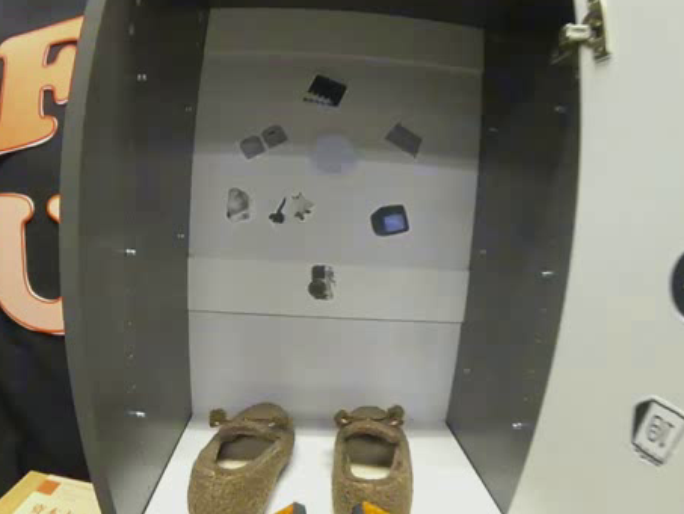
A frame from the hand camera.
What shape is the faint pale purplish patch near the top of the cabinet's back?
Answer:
It is roughly round.
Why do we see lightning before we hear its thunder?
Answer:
Light travels through air far faster than sound does.
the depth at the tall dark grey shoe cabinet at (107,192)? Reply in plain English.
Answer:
It's 31.4 centimeters away.
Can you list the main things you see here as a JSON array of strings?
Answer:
["cabinet", "pair of brown fuzzy slippers", "stickers", "open white door", "metal hinge", "large orange letters", "dark backdrop", "orange gripper tips"]
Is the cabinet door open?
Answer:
Yes, the white door is swung open on the right.
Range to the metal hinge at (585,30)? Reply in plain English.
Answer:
27.8 centimeters from the camera.
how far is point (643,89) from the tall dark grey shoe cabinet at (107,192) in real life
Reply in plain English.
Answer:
That's roughly 34.5 centimeters.
